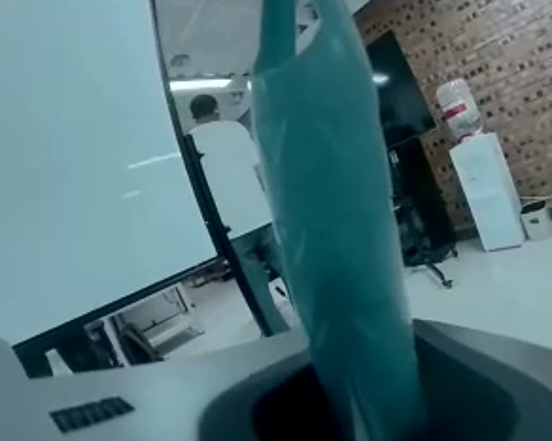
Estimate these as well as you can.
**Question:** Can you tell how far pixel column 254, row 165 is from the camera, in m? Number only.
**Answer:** 1.748

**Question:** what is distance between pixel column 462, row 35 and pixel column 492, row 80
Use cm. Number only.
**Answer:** 45.2

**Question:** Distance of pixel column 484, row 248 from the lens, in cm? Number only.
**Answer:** 167.9

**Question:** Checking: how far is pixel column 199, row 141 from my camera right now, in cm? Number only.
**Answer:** 164.8

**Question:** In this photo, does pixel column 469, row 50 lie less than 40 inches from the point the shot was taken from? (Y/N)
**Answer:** N

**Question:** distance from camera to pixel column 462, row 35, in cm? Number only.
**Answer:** 155.2

